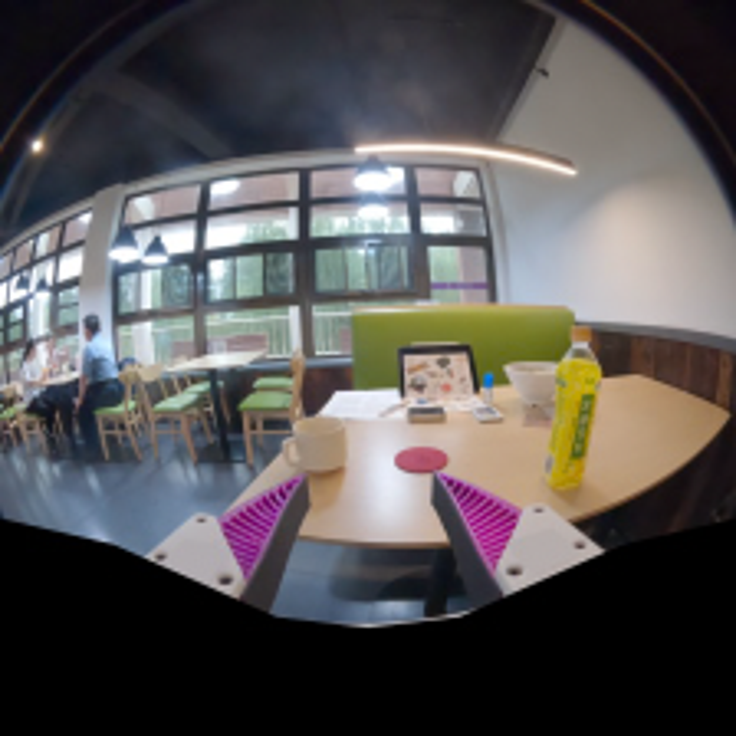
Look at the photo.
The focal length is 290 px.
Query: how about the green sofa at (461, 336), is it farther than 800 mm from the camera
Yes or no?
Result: yes
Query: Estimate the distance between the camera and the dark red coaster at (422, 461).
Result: 468 mm
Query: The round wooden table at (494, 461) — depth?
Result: 442 mm
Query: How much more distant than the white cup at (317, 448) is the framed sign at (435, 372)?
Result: 477 mm
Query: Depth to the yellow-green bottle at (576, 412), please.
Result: 297 mm
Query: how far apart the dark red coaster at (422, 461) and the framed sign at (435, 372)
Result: 477 mm
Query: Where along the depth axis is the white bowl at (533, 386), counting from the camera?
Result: 657 mm
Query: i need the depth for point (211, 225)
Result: 3009 mm
